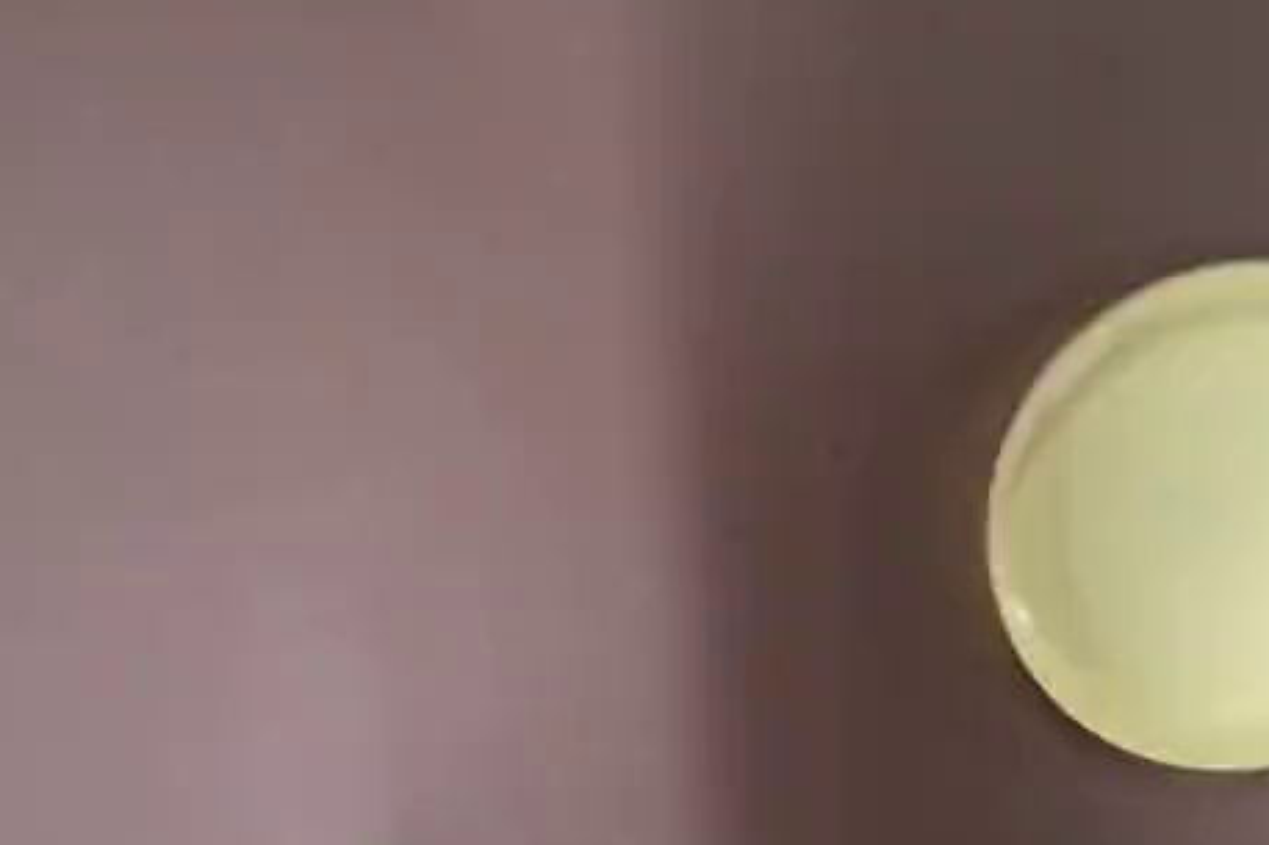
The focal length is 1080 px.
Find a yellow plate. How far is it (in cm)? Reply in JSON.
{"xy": [1242, 502], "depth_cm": 40.5}
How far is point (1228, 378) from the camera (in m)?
0.398
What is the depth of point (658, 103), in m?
0.395
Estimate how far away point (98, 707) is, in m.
0.433
